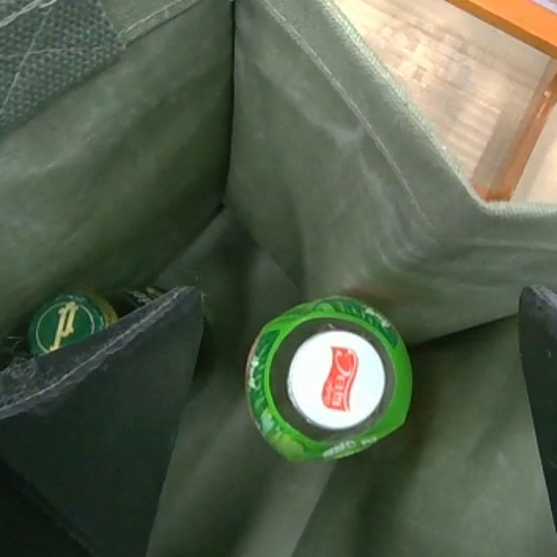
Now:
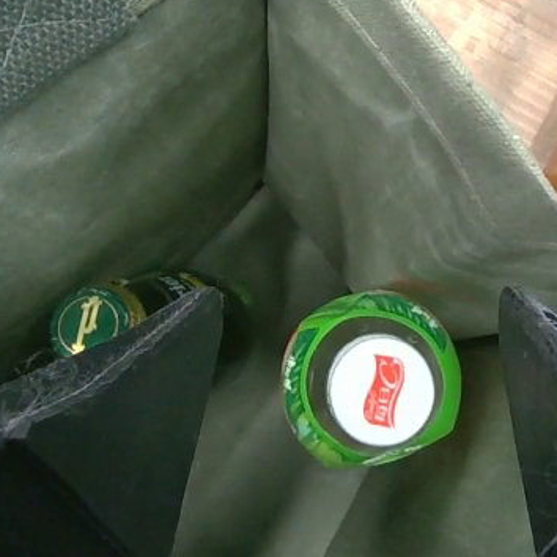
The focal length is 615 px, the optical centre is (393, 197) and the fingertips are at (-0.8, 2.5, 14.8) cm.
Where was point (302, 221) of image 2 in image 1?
[263, 238]
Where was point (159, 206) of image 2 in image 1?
[130, 223]
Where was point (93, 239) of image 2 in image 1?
[69, 252]
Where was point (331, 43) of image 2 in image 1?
[291, 70]
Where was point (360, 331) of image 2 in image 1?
[317, 329]
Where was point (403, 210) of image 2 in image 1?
[355, 220]
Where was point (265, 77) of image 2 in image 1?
[230, 102]
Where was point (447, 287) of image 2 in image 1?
[395, 288]
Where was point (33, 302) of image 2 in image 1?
[9, 312]
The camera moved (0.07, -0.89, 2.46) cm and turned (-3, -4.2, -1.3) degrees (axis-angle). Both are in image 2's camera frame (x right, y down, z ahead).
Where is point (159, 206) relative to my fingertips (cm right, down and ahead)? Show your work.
Same point in image 1: (130, 223)
Lens distortion: small
Without the rotation = (130, 223) rotated by (3, 4.2, 1.3) degrees = (182, 185)
Shift in x = 182 - 159 = 23 px
Pixels from centre = 182 - 393 = -211 px
Depth = (focal length * move right - pixels from centre * move ahead) / shift = (615 * 0.07 - (-211) * 2.46) / 23 = (43.05 - (-519.06)) / 23 = 562.11 / 23 = 24.4 cm
Right of the camera = (x - centre x) * depth / focal length = (159 - 393) * 24.4 / 615 = -9.3 cm
Down from the camera = (y - centre y) * depth / focal length = (206 - 197) * 24.4 / 615 = 0.4 cm
From the fingertips = (right, down, depth) - fingertips = (-9.3, 0.4, 24.4) - (-0.8, 2.5, 14.8) = (-8.5, -2.1, 9.6) cm
Would closing now pinch that exact spot? no
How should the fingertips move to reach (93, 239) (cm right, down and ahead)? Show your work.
Same point in image 1: (69, 252)
Lens distortion: small
Without the rotation = (69, 252) rotated by (3, 4.2, 1.3) degrees = (125, 212)
Shift in x = 125 - 93 = 32 px
Pixels from centre = 125 - 393 = -268 px
Depth = (focal length * move right - pixels from centre * move ahead) / shift = (615 * 0.07 - (-268) * 2.46) / 32 = (43.05 - (-659.28)) / 32 = 702.33 / 32 = 21.9 cm
Right of the camera = (x - centre x) * depth / focal length = (93 - 393) * 21.9 / 615 = -10.7 cm
Down from the camera = (y - centre y) * depth / focal length = (239 - 197) * 21.9 / 615 = 1.5 cm
From the fingertips = (right, down, depth) - fingertips = (-10.7, 1.5, 21.9) - (-0.8, 2.5, 14.8) = (-9.9, -1.0, 7.1) cm
Would closing now pinch that exact spot? no
